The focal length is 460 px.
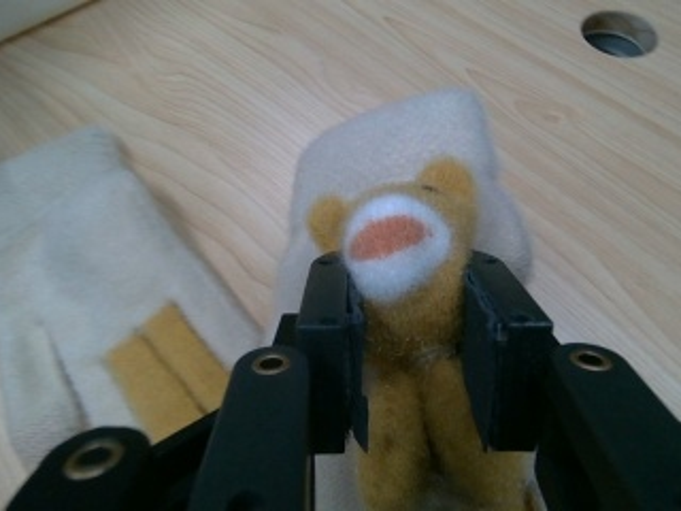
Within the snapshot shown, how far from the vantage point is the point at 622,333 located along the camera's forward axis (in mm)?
203

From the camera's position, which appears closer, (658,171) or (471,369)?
(471,369)

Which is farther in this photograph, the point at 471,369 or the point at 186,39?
the point at 186,39

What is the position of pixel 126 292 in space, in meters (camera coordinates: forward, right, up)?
(0.210, -0.094, -0.017)

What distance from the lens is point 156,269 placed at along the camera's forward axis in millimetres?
212

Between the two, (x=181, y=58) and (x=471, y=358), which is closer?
(x=471, y=358)

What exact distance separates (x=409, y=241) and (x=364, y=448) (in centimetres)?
3.8

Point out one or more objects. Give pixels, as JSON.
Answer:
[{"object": "bear-faced glove", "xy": [399, 243]}]

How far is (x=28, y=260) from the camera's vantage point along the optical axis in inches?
9.32

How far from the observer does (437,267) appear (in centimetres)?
8.2

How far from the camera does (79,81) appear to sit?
305mm

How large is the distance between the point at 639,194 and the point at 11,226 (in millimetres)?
331

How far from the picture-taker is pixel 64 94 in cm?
30.0

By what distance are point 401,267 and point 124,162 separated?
9.07 inches

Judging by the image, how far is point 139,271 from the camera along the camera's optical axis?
21.3 centimetres

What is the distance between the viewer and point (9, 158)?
276 millimetres

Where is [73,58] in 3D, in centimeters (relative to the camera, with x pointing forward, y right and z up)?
(31.7, -17.8, 13.2)

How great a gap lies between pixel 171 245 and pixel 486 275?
0.171 m
